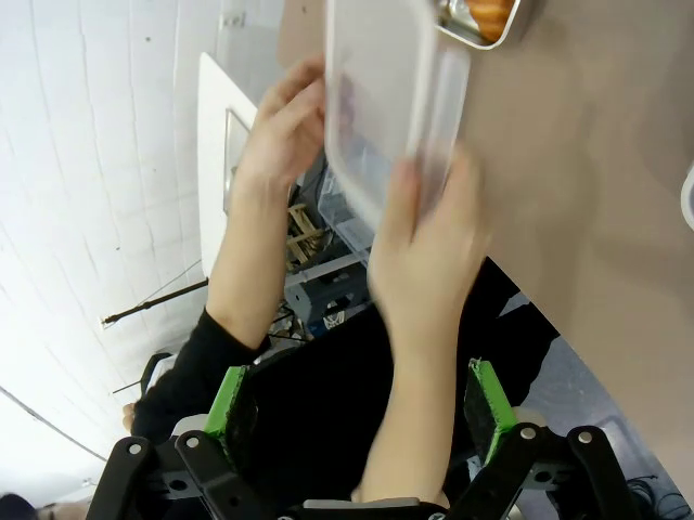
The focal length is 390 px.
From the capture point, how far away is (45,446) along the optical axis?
293.5 cm

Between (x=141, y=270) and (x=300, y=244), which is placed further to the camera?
(x=300, y=244)

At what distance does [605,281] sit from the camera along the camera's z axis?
0.389 m

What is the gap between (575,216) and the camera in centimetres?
39.7

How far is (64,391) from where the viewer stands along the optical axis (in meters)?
2.611

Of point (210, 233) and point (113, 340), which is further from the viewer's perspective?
point (113, 340)

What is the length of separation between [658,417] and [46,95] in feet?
6.891

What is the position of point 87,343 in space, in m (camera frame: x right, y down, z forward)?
(-1.943, 0.613, 2.468)

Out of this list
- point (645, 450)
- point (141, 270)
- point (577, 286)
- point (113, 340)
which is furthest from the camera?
point (113, 340)

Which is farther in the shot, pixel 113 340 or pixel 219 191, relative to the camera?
pixel 113 340

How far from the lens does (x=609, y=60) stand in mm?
295

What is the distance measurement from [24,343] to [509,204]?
9.610 feet

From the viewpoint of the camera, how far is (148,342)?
2.993m

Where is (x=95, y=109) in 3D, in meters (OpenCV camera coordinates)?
(-1.143, -0.698, 1.448)

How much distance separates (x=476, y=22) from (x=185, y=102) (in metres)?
1.777

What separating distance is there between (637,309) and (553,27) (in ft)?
1.076

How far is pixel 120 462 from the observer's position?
3.12 inches

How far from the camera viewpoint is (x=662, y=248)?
0.319 m

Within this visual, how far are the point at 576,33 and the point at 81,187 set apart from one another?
2.111 metres

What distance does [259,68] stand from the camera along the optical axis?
1.894 metres

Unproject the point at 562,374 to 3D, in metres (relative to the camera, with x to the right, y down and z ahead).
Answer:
(0.941, 0.487, 1.486)

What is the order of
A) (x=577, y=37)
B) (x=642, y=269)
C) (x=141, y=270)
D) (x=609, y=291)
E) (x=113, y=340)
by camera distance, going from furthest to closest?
(x=113, y=340)
(x=141, y=270)
(x=609, y=291)
(x=642, y=269)
(x=577, y=37)

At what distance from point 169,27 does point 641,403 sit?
1.973m
